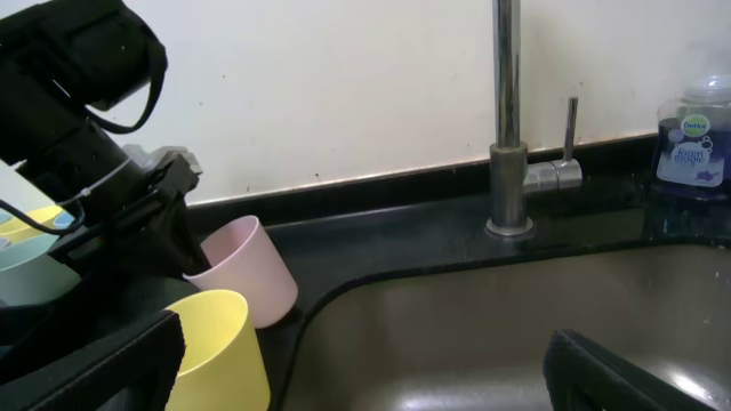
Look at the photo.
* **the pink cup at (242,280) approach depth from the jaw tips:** 17 cm
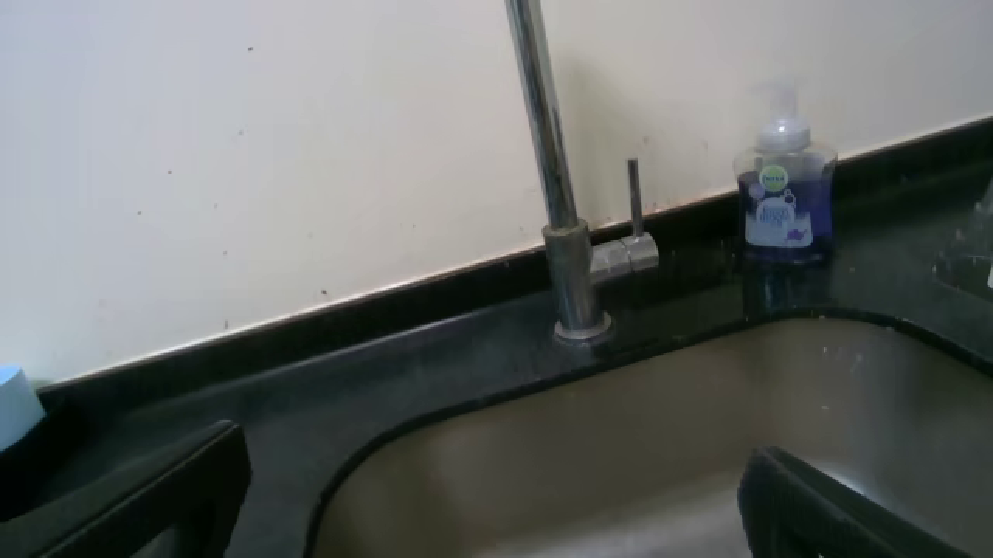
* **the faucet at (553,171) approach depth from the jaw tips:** 32 cm
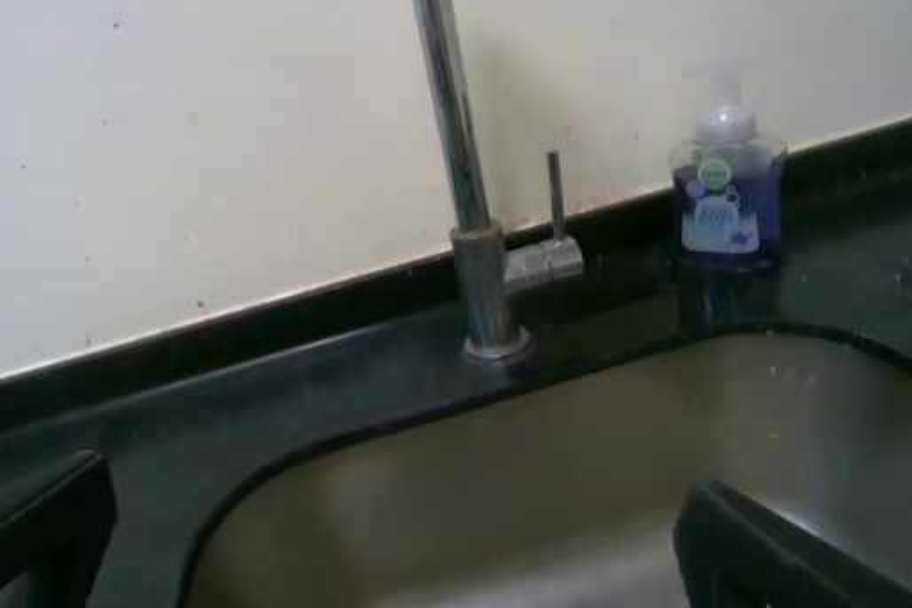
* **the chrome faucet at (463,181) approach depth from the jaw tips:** 32 cm
